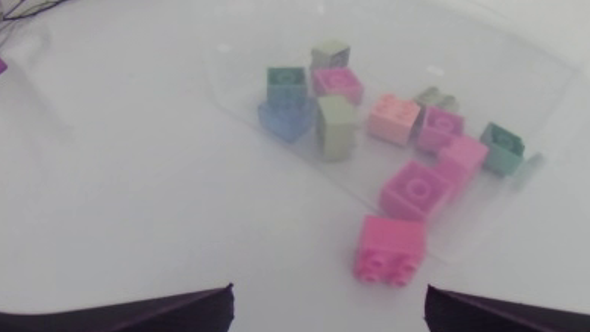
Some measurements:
the loose brick depth estimate (centimeters): 16.1
the loose brick measured width (centimeters): 3.3
